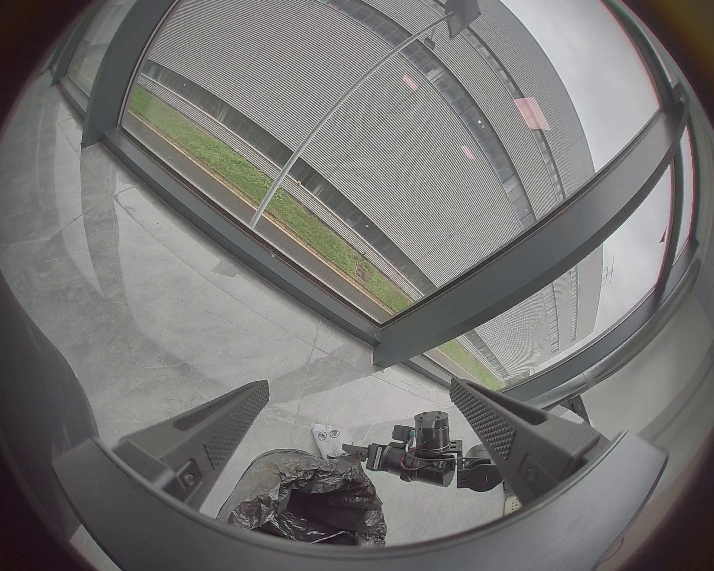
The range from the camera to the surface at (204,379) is 29.8 cm.
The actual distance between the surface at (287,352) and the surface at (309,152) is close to 53.7 cm.
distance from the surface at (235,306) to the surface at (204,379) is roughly 19.1 cm
